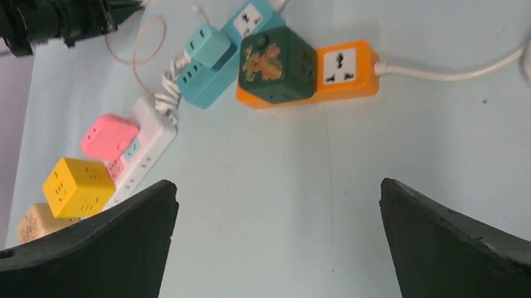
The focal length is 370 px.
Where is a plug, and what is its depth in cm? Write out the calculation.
Pixel: (204, 82)
Endpoints: (186, 100), (271, 6)
Span in the image = √((271 - 186)² + (100 - 6)²) = 127 px
True span ≈ 15.9 cm
Distance from the camera = focal length × true span / span in the image = 370 × 15.9 / 127 = 46.3 cm
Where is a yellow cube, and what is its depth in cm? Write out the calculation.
Pixel: (78, 186)
Endpoints: (43, 187), (114, 187)
Span in the image = 114 - 43 = 71 px
True span ≈ 9.3 cm
Distance from the camera = focal length × true span / span in the image = 370 × 9.3 / 71 = 48.5 cm
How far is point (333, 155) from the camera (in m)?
0.39
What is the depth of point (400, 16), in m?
0.38
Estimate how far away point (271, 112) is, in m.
0.44
